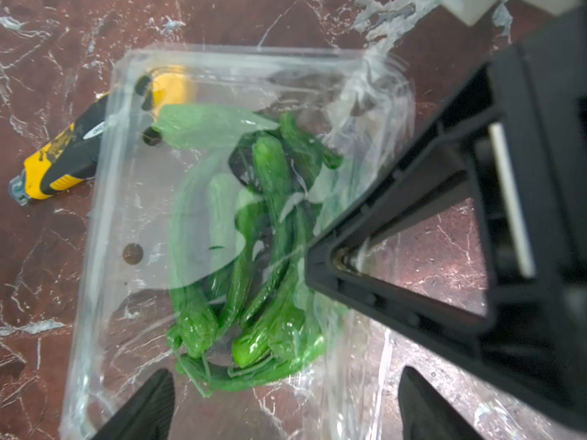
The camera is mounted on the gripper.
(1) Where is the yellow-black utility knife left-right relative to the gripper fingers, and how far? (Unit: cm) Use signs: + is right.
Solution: -14.2
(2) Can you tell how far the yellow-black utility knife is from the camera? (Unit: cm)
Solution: 18.7
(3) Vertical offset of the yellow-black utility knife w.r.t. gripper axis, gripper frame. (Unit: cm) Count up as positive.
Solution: 3.1
